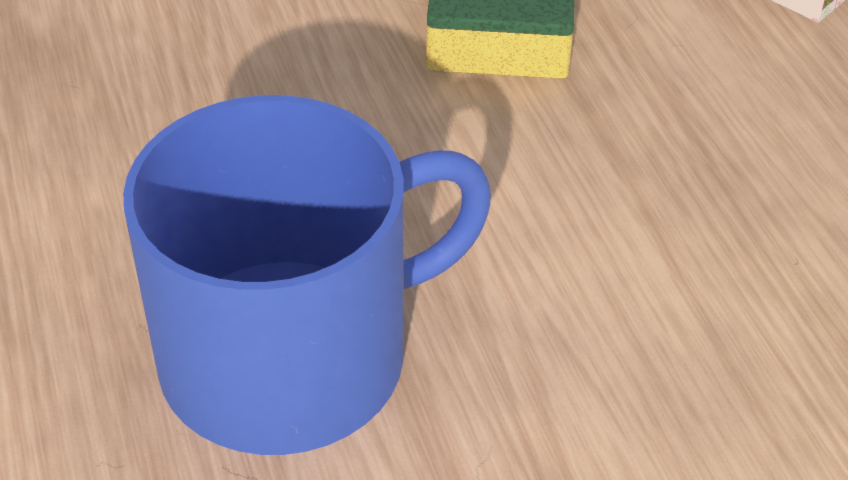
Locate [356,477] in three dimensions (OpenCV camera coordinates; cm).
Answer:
(-2.2, 7.7, 45.6)

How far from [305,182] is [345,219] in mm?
19

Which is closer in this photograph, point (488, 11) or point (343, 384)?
point (343, 384)

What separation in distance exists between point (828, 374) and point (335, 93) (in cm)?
23.2

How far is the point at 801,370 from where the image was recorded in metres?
0.488

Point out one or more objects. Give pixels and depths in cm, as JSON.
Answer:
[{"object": "mug", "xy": [275, 224], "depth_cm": 50.1}]

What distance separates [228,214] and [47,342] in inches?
3.09

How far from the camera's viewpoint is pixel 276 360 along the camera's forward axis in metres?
0.426

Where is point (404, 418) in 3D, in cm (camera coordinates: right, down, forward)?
(-0.7, 6.0, 47.2)

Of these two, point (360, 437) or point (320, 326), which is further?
point (360, 437)

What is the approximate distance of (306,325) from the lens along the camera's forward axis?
418 millimetres

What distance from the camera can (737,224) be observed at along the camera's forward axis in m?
0.538

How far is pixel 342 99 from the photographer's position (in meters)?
0.586

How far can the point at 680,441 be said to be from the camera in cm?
46.7

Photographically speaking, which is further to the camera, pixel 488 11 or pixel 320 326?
pixel 488 11

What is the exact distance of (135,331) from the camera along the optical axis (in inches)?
19.59

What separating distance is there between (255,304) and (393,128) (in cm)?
18.3

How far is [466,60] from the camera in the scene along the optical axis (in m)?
0.591
